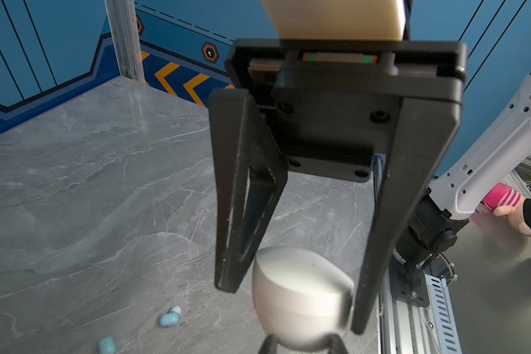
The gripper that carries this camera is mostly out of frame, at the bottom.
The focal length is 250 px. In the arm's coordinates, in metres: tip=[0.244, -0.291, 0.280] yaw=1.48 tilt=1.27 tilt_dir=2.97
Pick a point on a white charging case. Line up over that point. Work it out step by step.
White charging case: pixel (302, 295)
Going straight down, the gripper lands at: (300, 350)
Error right in the picture ≈ -0.003 m
Error up in the picture ≈ 0.011 m
Picture right, in the arm's axes = (cos(yaw), sin(yaw)) = (cos(1.48), sin(1.48)) = (0.091, 0.996)
Picture up, in the arm's axes = (-sin(yaw), cos(yaw)) = (-0.996, 0.091)
Move = error right × picture right + error up × picture up = -0.003 × (0.091, 0.996) + 0.011 × (-0.996, 0.091) = (-0.011, -0.002) m
New position = tip + move = (0.244, -0.291) + (-0.011, -0.002) = (0.233, -0.293) m
Length of the move = √((-0.011)² + (-0.002)²) = 0.011 m
Already lined up (within 0.02 m)? 0.011 < 0.02, so yes
